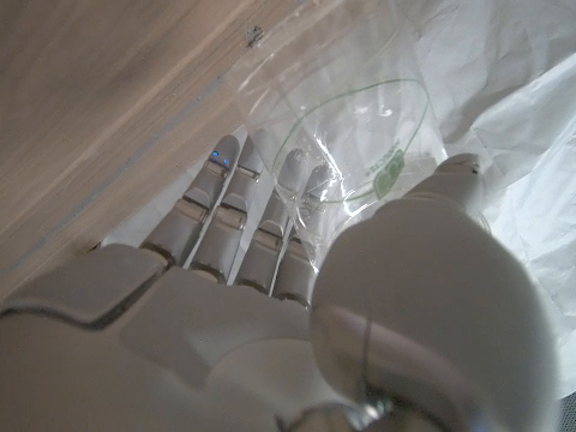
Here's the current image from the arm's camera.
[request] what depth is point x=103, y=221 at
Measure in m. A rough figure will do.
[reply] 0.46 metres
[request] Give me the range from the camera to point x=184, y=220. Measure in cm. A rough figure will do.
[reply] 10 centimetres
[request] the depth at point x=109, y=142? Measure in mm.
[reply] 238 millimetres
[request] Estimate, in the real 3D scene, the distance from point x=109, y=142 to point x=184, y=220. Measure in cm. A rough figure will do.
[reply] 19 centimetres
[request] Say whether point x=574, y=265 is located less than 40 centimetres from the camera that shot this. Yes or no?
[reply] no
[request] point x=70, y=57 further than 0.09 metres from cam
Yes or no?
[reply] yes
